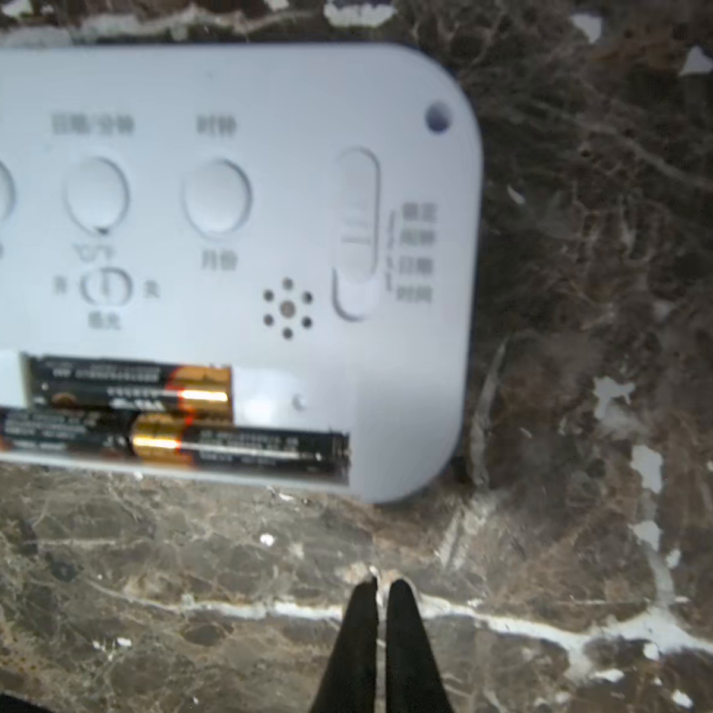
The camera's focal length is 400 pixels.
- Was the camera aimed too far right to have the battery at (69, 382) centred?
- Yes.
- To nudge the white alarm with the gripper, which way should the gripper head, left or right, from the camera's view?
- Left.
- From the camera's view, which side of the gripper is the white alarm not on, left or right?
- Right.
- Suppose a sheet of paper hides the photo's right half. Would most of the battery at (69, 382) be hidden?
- No.
